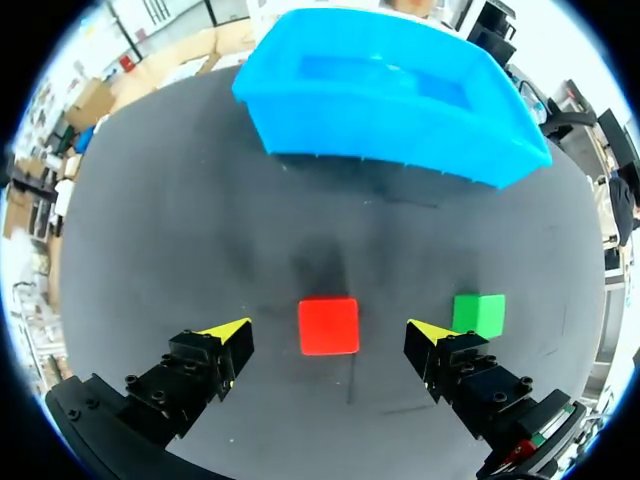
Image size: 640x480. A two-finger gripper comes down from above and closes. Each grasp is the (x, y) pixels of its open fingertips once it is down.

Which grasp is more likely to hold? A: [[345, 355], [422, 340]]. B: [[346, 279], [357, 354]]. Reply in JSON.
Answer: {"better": "B", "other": "finger_hits_object"}

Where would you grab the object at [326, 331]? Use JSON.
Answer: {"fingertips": [[285, 321], [369, 318]]}

